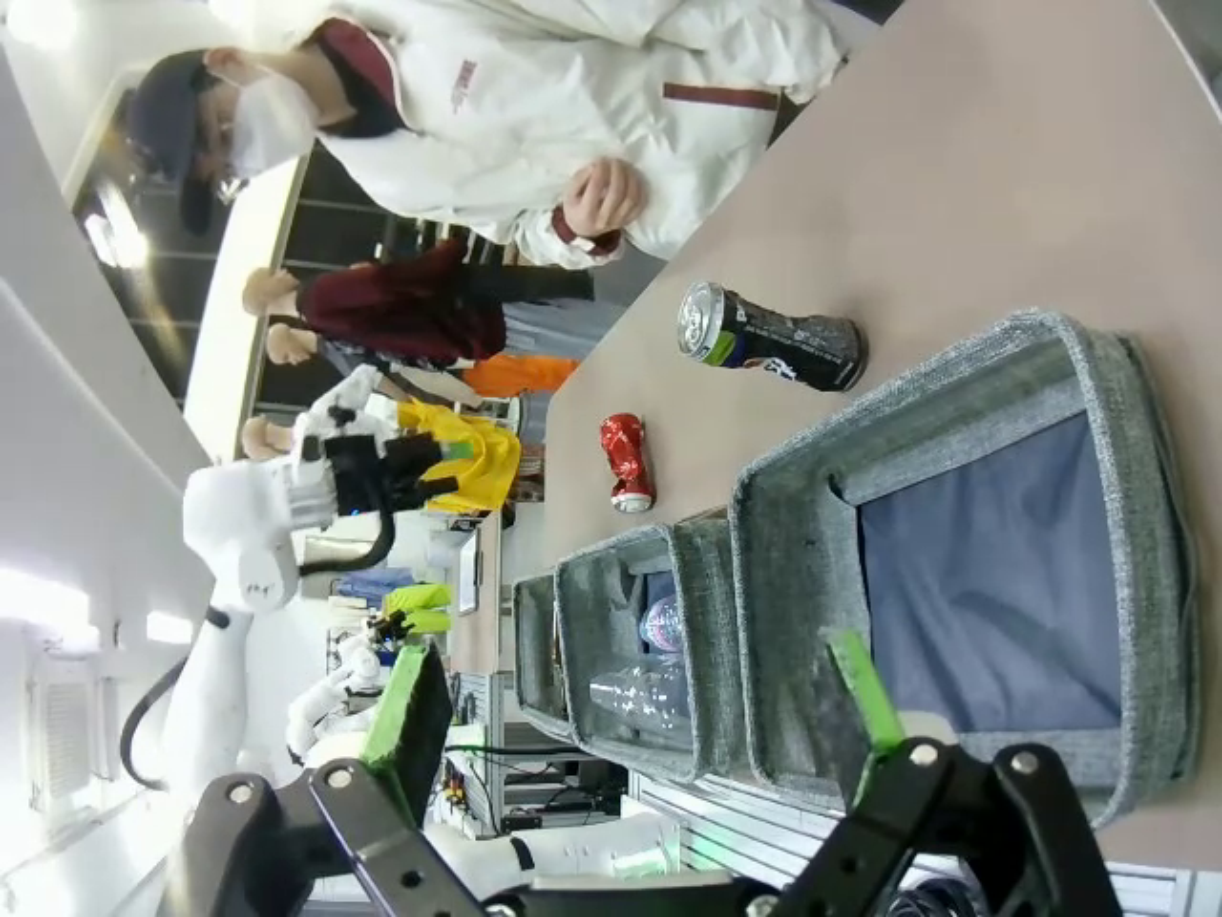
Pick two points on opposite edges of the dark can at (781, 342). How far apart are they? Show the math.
True span ≈ 14.1 cm
Endpoints: (678, 315), (864, 365)
Span in the image = sqrt((864 - 678)^2 + (365 - 315)^2) = 193 px
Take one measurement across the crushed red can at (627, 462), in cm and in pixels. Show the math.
True span ≈ 12.6 cm
Endpoints: (618, 413), (636, 511)
Span in the image = sqrt((636 - 618)^2 + (511 - 413)^2) = 100 px
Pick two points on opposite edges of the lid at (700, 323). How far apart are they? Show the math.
True span ≈ 5.4 cm
Endpoints: (700, 281), (700, 358)
Span in the image = 358 - 281 = 77 px
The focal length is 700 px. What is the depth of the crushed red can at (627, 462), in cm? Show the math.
Distance = focal length * true span / span in the image = 700 * 12.6 / 100 = 88.2 cm
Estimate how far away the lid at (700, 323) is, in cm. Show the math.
Distance = focal length * true span / span in the image = 700 * 5.4 / 77 = 49.1 cm
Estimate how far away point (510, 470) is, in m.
2.81
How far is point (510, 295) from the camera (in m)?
2.23
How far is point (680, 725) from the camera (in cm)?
59.6
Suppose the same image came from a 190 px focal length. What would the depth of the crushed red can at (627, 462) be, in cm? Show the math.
Distance = focal length * true span / span in the image = 190 * 12.6 / 100 = 23.9 cm
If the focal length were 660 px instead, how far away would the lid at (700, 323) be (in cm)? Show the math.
Distance = focal length * true span / span in the image = 660 * 5.4 / 77 = 46.3 cm
